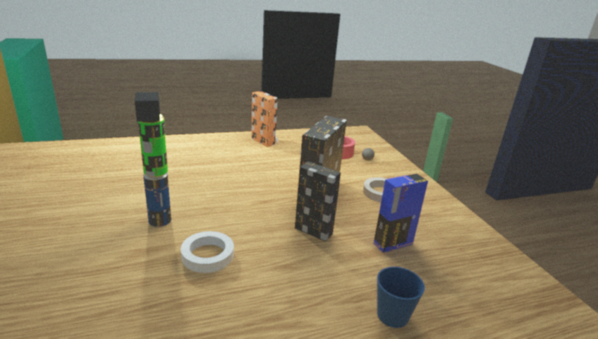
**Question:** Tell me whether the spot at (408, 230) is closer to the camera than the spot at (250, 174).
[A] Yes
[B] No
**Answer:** A

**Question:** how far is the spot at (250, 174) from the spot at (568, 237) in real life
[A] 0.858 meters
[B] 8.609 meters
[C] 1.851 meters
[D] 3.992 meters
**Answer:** C

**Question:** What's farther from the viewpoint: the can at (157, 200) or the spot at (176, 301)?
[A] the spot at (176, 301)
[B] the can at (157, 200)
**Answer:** B

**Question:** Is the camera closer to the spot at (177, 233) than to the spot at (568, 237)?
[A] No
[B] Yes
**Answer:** B

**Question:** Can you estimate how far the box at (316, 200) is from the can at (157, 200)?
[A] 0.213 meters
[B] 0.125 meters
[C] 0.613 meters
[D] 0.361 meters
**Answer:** D

